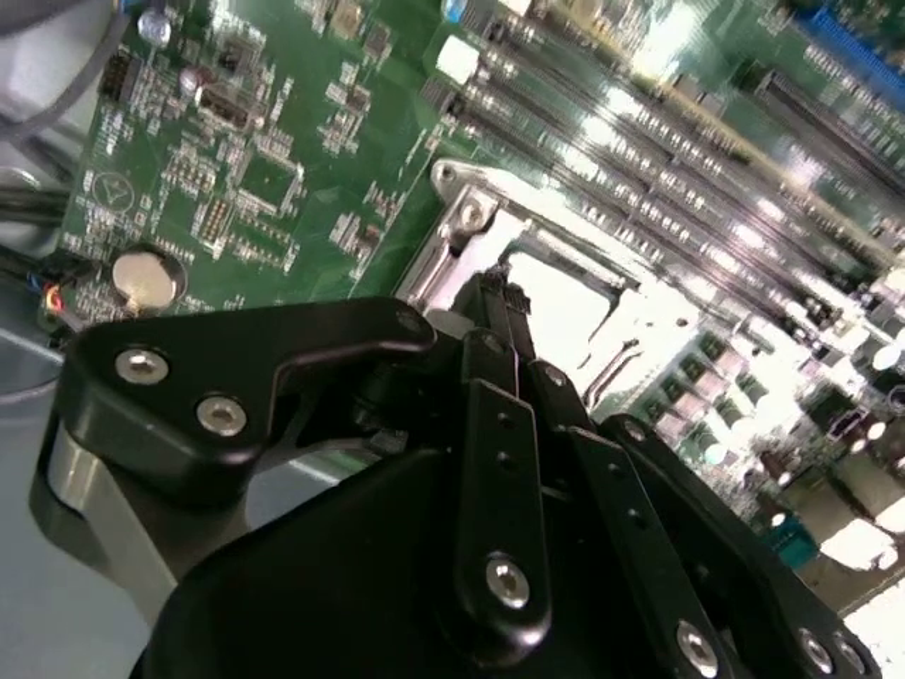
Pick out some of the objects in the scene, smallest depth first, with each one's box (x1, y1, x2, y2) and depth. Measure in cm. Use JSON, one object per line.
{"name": "black cable", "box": [0, 11, 130, 143], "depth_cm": 12.7}
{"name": "green motherboard", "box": [62, 0, 905, 313], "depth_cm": 16.5}
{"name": "black cable", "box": [0, 187, 69, 209], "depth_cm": 18.2}
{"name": "black cable", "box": [0, 207, 64, 228], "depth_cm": 18.4}

